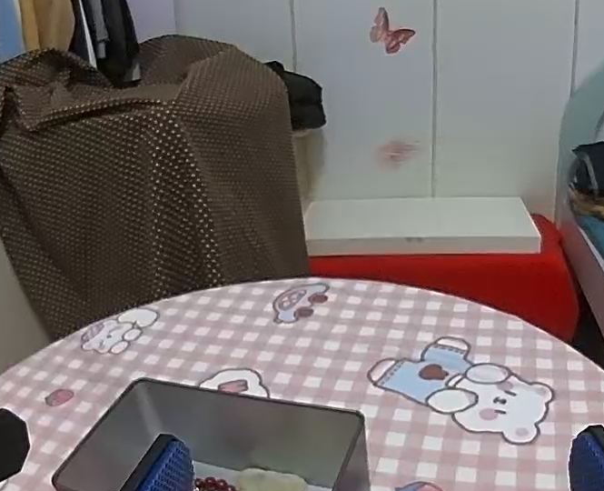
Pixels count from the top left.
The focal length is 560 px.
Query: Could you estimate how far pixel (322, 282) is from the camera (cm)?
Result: 55.1
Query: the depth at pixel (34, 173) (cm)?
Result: 99.1
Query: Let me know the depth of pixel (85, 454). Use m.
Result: 0.275
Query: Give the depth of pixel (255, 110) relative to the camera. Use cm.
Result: 113.3
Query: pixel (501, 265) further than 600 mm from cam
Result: yes
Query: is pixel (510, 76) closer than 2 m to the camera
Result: yes
